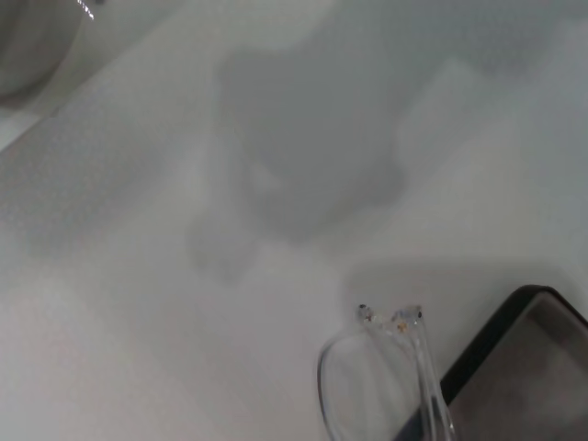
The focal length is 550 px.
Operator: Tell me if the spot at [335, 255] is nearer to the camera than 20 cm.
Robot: no
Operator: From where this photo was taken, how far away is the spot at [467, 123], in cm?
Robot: ~25.9 cm
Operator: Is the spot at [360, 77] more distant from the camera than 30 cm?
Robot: no
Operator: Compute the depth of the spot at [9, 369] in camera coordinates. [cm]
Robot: ~22.0 cm
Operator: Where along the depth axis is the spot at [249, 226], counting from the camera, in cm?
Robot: ~23.9 cm
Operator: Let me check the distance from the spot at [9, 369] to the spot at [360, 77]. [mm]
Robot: ~188 mm
